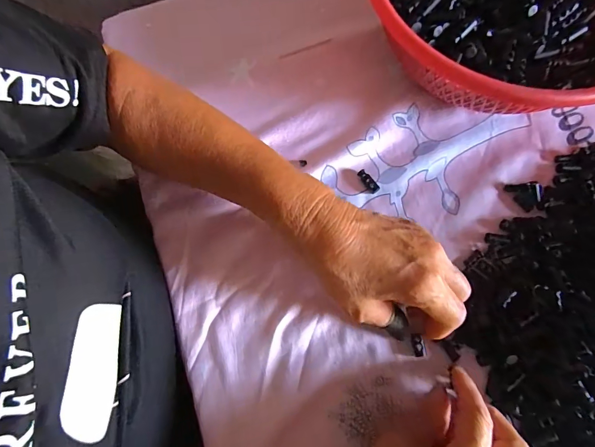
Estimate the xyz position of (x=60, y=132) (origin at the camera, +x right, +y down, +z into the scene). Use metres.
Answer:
(-0.168, -0.064, 0.252)

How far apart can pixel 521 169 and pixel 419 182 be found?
9.6 cm

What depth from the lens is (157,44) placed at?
38.3 centimetres

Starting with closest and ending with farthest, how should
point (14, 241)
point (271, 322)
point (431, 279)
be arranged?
point (14, 241), point (431, 279), point (271, 322)

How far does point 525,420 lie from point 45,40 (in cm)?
42.0

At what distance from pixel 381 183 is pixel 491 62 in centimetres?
12.8

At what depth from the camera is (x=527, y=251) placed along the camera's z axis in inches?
11.85

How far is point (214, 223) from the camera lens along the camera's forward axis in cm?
32.4

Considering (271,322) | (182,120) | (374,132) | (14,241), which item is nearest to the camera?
(14,241)

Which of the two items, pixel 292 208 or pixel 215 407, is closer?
pixel 292 208

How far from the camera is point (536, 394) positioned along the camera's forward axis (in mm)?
261

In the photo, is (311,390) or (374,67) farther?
(374,67)

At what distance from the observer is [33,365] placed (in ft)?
0.585

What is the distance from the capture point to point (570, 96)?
9.88 inches

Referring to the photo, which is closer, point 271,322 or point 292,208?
point 292,208

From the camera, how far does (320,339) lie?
294 mm

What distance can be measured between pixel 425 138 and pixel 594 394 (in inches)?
9.41

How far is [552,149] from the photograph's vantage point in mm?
337

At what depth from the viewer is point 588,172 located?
319mm

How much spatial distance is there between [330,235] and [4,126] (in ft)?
0.685

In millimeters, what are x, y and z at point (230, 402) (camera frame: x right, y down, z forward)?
(-53, 142, 281)

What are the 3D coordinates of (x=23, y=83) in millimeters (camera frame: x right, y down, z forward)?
(-162, -82, 210)

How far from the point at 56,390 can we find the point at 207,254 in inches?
5.77
